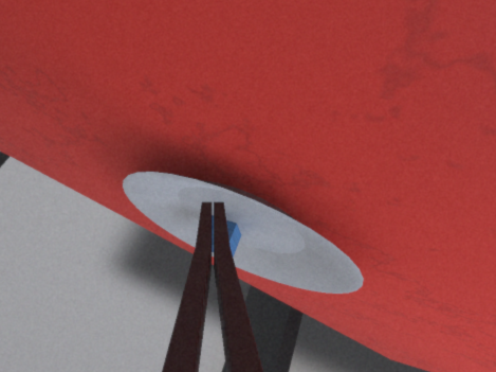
<question>With a tolerance of 3 centimeters, is the gripper pointed at the plate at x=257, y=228?</question>
<answer>no</answer>
<question>How far away from the viewer does the plate sit?</question>
<answer>From where the picture was taken, the plate is about 24.4 centimeters away.</answer>
<question>Give the along-axis distance from the fingertip plane to the point at x=83, y=176.</question>
<answer>Along the gripper's pointing direction, the point at x=83, y=176 lies ahead of the fingertips by 16.3 centimeters.</answer>
<question>Should the end effector go left or right so it's aligned with the point at x=317, y=213?</question>
<answer>From the hand's current position, the point at x=317, y=213 is to the right.</answer>
